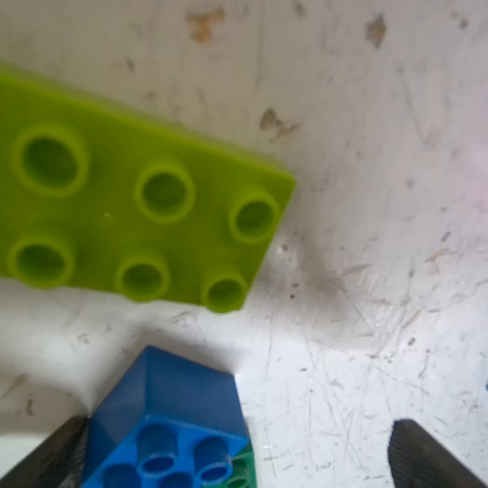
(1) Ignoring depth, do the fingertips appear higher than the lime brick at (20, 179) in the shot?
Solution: nope
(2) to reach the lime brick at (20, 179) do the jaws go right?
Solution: nope
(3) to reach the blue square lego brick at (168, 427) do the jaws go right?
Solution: nope
